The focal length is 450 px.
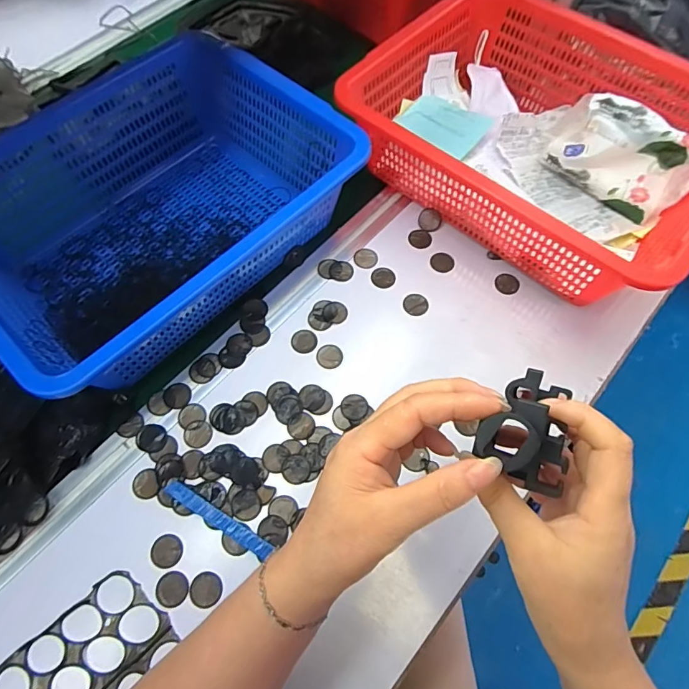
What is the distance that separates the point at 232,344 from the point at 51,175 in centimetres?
28.1

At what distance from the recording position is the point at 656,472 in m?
1.12

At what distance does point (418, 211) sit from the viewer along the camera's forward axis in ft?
1.83

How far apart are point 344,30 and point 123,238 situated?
19.39 inches

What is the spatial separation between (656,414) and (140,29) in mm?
1400

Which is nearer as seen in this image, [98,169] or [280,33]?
[98,169]

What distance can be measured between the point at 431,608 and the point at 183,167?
576 mm

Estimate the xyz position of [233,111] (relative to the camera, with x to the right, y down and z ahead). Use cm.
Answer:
(-14.4, -29.9, 58.1)

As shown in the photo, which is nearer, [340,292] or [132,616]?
[132,616]

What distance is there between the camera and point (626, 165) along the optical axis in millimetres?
513

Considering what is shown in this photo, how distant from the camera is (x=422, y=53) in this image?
21.79 inches

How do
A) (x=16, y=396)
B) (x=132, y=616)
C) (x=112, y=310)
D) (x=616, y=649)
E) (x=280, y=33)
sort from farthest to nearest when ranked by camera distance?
(x=280, y=33)
(x=112, y=310)
(x=16, y=396)
(x=132, y=616)
(x=616, y=649)

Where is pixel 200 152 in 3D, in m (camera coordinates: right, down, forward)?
(-0.194, -0.256, 0.601)

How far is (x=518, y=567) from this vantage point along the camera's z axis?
235mm

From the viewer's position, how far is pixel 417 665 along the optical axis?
1.537ft

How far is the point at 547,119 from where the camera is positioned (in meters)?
0.60

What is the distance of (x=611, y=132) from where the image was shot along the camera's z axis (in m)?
0.51

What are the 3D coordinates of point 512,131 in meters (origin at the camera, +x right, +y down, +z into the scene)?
(0.207, -0.264, 0.570)

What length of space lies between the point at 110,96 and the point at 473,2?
0.46 metres

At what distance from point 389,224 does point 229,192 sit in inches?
8.25

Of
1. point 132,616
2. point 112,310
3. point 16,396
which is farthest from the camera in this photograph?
point 112,310

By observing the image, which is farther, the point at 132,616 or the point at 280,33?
the point at 280,33

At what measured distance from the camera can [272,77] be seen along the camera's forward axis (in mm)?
494
